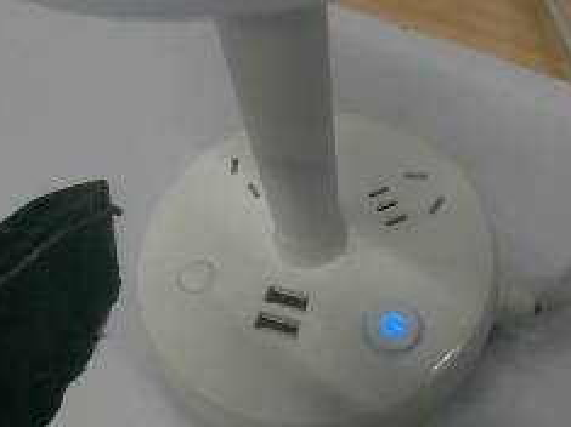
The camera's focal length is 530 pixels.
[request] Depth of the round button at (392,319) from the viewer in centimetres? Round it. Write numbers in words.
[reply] fifteen centimetres
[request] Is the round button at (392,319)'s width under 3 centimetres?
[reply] yes
